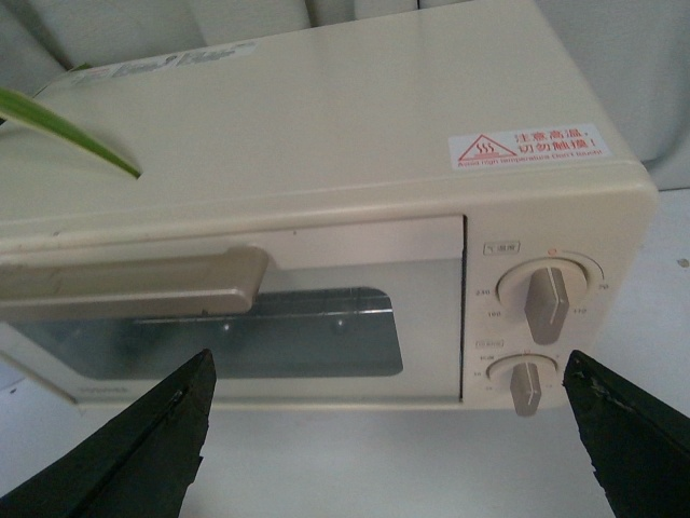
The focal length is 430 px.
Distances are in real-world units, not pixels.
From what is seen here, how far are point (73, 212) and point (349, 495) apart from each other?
0.763 feet

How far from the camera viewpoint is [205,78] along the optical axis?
0.27 meters

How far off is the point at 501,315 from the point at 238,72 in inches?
8.23

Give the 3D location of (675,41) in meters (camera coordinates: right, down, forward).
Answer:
(0.228, -0.154, 0.295)

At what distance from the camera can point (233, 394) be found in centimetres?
29.5

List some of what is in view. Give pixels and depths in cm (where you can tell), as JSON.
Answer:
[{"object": "oven", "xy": [325, 141]}, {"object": "handle", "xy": [130, 283], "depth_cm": 16.8}]

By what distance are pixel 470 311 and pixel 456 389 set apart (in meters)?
0.08

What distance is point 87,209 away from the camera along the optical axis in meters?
0.19

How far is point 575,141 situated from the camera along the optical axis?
0.16m

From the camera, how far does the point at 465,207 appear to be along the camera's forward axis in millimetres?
151

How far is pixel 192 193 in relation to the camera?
0.18 meters

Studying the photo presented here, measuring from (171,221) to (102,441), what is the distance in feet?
0.38

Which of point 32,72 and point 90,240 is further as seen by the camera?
point 32,72

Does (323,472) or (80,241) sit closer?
(80,241)

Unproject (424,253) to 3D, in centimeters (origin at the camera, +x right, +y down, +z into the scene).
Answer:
(3.1, -0.4, 16.9)

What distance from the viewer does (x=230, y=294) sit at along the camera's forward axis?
155mm

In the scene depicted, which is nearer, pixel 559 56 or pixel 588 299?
pixel 588 299

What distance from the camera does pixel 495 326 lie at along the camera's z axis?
0.20m
